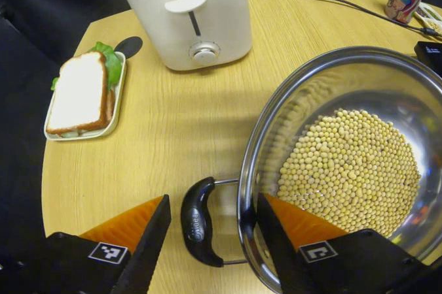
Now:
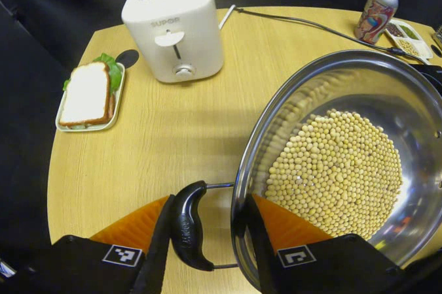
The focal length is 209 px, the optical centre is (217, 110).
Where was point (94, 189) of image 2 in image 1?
[99, 196]
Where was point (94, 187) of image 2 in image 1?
[99, 194]
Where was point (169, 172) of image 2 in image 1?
[184, 177]
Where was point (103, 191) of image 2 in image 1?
[109, 199]
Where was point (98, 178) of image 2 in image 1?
[103, 184]
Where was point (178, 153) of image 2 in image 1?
[194, 154]
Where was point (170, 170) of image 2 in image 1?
[185, 174]
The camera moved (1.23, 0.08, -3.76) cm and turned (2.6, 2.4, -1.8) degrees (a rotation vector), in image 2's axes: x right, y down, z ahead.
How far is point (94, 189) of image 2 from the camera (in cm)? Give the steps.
In image 1: (99, 196)
Lens distortion: too large to triangulate
Estimated depth ≈ 22.5 cm
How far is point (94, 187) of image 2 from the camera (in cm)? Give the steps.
In image 1: (99, 194)
Lens distortion: too large to triangulate
Estimated depth ≈ 22.7 cm
